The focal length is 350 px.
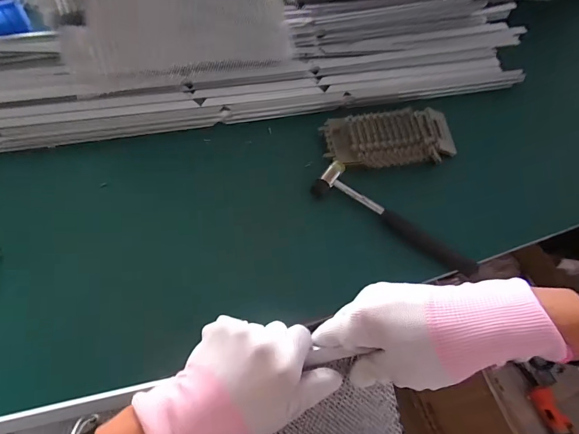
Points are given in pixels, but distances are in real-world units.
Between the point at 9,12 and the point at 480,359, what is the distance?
0.804 metres

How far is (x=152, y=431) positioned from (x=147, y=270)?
40.7 cm

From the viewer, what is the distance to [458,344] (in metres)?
0.220

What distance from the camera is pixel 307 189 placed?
1.647ft

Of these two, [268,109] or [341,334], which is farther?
[268,109]

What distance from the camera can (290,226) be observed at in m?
0.497

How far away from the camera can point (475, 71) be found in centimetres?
66.4

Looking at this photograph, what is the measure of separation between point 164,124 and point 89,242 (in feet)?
0.753

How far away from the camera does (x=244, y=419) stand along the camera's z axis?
23.0 cm

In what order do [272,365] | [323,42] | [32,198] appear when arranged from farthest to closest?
[323,42]
[32,198]
[272,365]

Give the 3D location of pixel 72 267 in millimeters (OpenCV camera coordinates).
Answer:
(-345, 80, 521)

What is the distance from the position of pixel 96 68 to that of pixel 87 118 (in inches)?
2.91

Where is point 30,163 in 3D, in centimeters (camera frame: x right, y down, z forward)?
(-40.1, -8.3, 50.3)

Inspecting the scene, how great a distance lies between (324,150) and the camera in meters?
0.546

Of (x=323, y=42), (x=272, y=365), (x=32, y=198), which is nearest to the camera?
(x=272, y=365)

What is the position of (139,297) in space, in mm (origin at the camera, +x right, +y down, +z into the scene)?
(-258, 138, 574)

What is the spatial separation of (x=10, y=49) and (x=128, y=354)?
51.6 cm

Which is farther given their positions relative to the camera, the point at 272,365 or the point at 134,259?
the point at 134,259

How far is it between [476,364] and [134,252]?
0.525 m

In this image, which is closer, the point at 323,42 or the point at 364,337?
the point at 364,337

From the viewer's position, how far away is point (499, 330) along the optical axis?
21.6cm

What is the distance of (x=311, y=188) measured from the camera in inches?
19.80

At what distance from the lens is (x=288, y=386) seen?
0.246 metres
